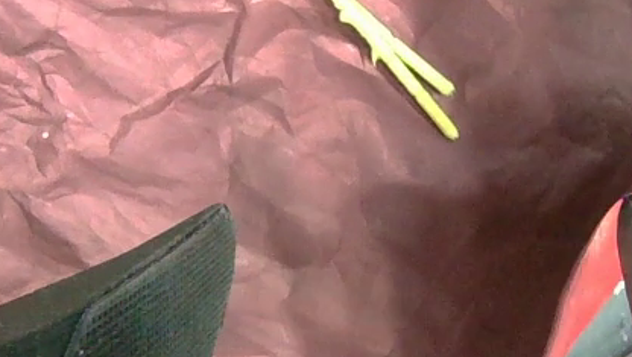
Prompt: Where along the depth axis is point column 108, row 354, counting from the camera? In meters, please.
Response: It's 0.097m away.

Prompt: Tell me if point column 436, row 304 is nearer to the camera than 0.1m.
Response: no

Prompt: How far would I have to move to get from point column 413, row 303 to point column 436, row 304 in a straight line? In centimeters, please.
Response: Around 0.9cm.

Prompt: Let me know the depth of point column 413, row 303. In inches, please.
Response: I'd estimate 9.7in.

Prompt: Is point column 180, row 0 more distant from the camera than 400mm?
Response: no

